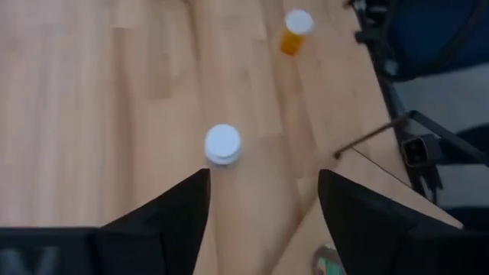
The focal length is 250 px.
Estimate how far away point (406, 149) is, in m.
0.41
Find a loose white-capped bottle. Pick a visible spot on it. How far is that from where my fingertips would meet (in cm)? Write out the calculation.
Where the fingertips would meet: pixel (269, 182), depth ≈ 11.0 cm
Loose white-capped bottle: pixel (221, 143), depth ≈ 31.4 cm
Forward = object depth - fingertip depth = 31.4 - 11.0 = 20.4 cm
Right of the fingertips ≈ -4.1 cm
Down from the fingertips ≈ -1.4 cm
Distance = sqrt(forward^2 + right^2 + down^2) = sqrt(20.4^2 + (-4.1)^2 + (-1.4)^2) = 20.9 cm
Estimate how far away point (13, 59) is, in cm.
42.1
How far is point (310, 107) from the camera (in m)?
0.44
